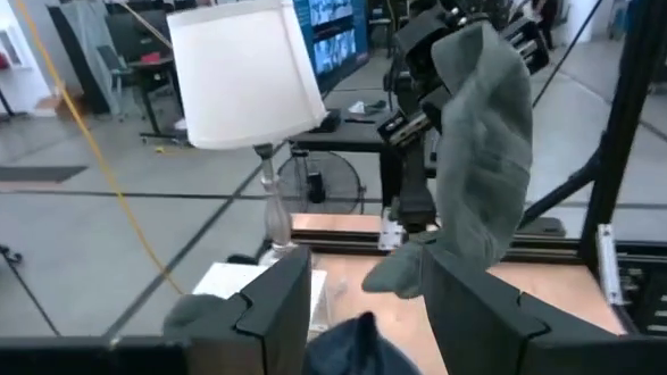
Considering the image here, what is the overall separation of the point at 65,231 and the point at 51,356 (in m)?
3.625

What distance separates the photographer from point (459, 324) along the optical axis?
8.1cm

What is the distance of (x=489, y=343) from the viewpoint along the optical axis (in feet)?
0.225

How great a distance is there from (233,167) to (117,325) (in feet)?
6.509

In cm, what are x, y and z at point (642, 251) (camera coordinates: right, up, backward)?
(66.5, -13.8, -78.7)

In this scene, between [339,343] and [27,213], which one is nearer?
[339,343]

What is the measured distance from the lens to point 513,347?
0.201 ft

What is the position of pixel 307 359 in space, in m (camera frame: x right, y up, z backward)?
(-0.044, -0.292, -0.616)

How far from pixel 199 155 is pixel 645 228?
3.935 meters

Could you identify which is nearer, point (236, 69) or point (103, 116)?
point (236, 69)

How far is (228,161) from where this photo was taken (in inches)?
152.19

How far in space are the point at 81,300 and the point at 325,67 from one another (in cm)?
205.5

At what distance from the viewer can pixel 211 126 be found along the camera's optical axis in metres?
0.584

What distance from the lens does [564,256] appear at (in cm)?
80.3

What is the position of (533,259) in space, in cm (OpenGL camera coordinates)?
(44.3, -16.0, -81.2)

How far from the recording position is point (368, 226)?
98.5 centimetres

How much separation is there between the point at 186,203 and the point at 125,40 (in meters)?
2.395

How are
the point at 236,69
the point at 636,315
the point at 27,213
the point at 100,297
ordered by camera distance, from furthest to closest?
1. the point at 27,213
2. the point at 100,297
3. the point at 636,315
4. the point at 236,69

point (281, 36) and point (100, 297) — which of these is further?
point (100, 297)

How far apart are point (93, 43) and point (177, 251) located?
169.36 inches

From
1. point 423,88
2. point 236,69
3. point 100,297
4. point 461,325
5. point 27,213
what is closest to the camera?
point 461,325

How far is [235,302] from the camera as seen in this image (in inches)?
2.75

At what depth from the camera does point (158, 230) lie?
2.835 m
